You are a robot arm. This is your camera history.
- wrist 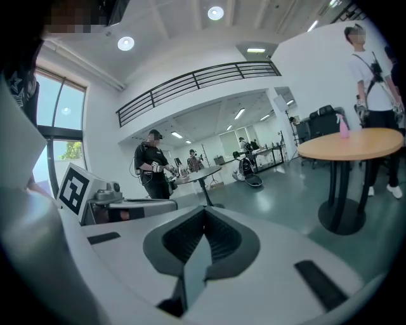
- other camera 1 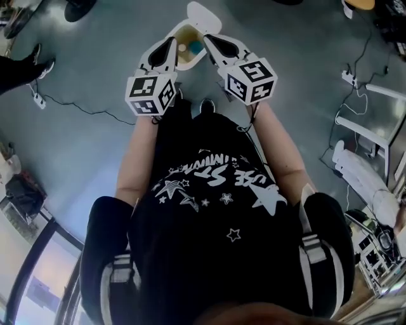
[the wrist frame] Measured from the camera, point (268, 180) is 1.94 meters away.
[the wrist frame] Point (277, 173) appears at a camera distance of 2.06 meters.
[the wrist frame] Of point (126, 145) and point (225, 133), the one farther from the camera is point (225, 133).
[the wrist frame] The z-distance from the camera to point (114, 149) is 2.68 meters.
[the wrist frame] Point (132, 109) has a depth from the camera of 2.87 meters.
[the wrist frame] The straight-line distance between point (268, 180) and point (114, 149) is 4.76 meters.
